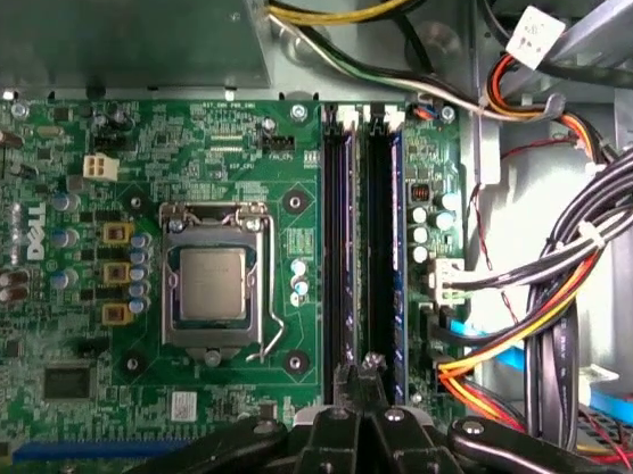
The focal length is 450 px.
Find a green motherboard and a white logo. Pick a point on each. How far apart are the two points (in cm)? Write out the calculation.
Green motherboard: pixel (145, 234), depth: about 20.9 cm
White logo: pixel (37, 251), depth: about 20.9 cm
Gap across the image: about 5.2 cm
Depth gap = 20.9 - 20.9 = 0.0 cm
Distance = sqrt(gap across the image^2 + depth gap^2) = sqrt(5.2^2 + 0.0^2) = 5.2 cm
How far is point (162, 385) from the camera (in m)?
0.207
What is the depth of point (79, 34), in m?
0.165
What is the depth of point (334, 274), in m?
0.212
